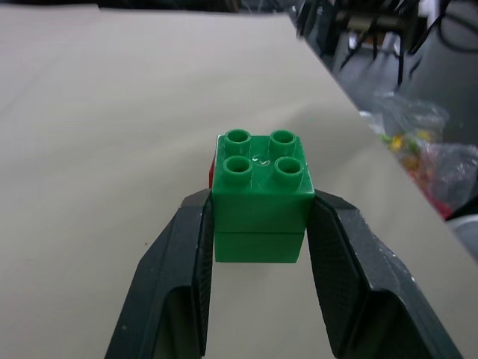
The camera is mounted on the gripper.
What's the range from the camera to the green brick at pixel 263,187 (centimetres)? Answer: 9.5
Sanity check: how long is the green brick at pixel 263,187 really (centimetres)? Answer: 4.9
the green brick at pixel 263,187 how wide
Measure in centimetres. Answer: 3.2
